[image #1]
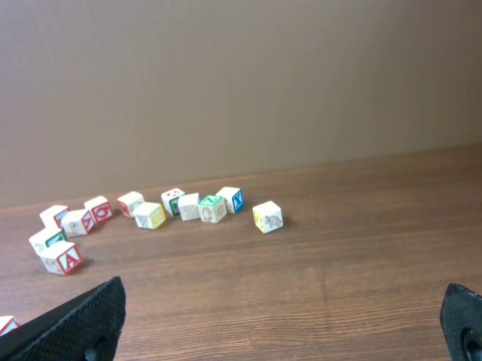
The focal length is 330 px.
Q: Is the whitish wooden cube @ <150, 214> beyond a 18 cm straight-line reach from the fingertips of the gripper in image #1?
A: yes
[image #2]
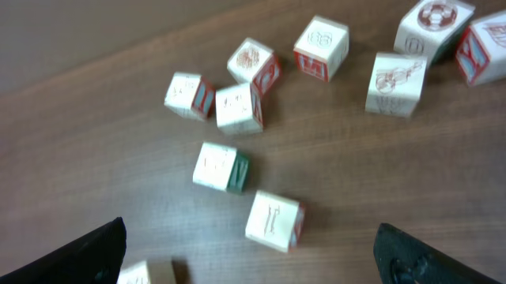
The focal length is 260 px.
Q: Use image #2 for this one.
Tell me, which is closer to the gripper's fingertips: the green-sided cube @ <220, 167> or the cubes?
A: the cubes
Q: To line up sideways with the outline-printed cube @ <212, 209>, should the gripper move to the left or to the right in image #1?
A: left
